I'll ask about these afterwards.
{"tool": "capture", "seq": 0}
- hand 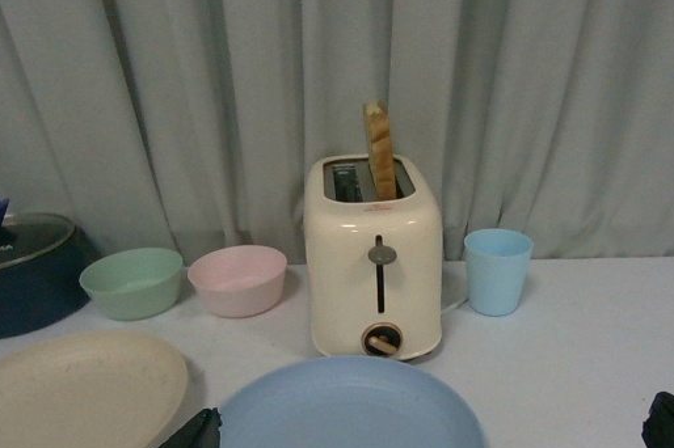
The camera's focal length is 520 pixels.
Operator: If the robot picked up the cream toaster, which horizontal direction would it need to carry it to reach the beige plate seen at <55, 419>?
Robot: Left.
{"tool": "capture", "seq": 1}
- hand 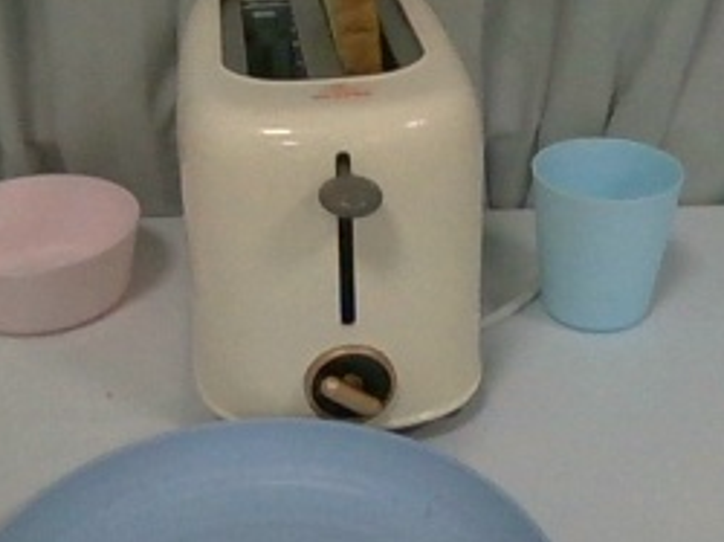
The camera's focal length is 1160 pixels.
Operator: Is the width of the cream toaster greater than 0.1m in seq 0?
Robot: Yes.
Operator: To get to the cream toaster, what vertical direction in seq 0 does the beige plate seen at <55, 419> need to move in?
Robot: Up.
